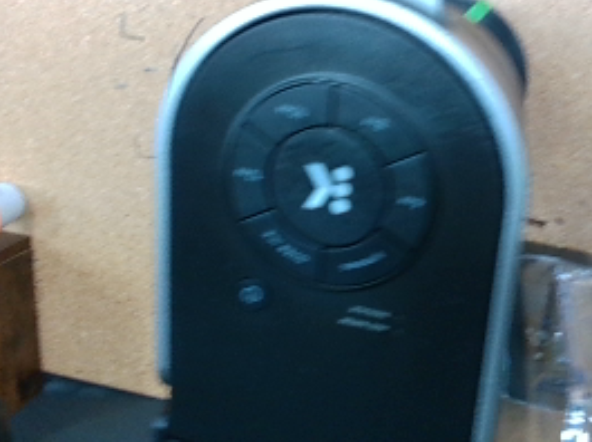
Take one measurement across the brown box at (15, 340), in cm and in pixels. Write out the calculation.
Physical size ≈ 16.5 cm
Edge pixels: (15, 235), (15, 411)
Size in pixels = 411 - 235 = 176 px
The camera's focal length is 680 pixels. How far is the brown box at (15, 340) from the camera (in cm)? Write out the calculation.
Distance from the camera = focal length · physical size / size in pixels = 680 · 16.5 / 176 = 63.8 cm
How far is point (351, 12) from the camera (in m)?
0.197
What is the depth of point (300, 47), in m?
0.203
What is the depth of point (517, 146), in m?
0.197
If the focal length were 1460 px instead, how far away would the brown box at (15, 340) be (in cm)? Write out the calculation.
Distance from the camera = focal length · physical size / size in pixels = 1460 · 16.5 / 176 = 136.9 cm
